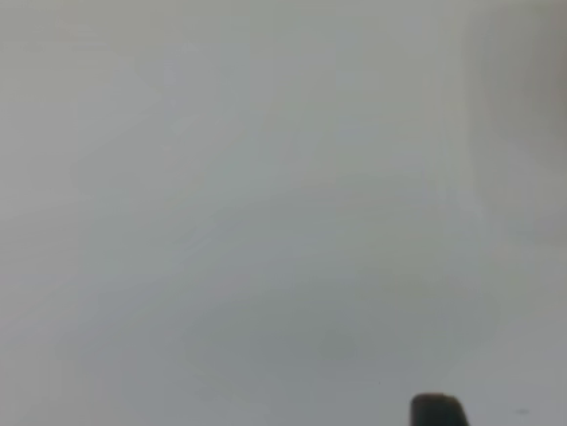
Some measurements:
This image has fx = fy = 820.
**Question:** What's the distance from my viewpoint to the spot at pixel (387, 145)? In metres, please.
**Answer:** It's about 0.573 m away.

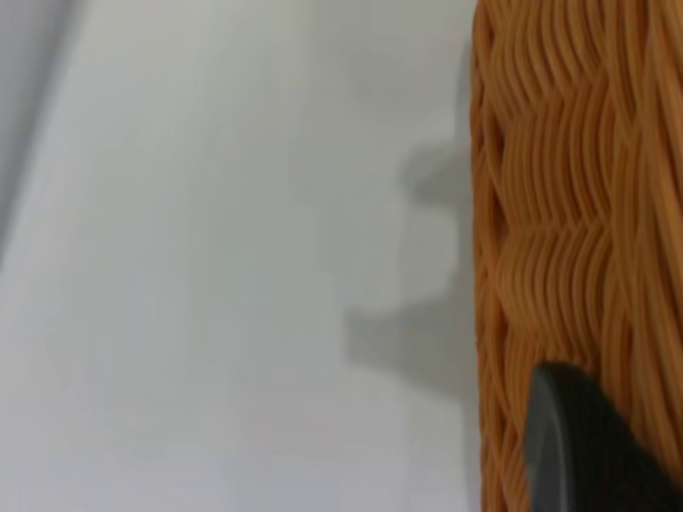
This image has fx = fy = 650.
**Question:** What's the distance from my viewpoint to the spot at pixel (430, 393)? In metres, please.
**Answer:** It's about 0.299 m away.

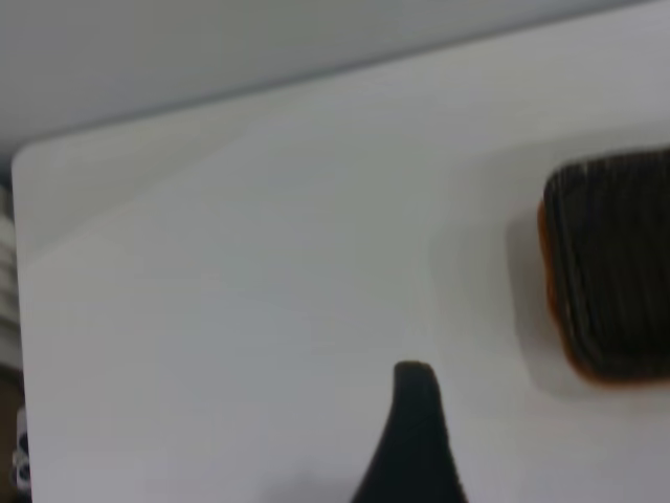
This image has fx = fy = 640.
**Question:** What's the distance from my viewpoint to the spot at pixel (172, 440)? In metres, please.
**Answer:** It's about 0.650 m away.

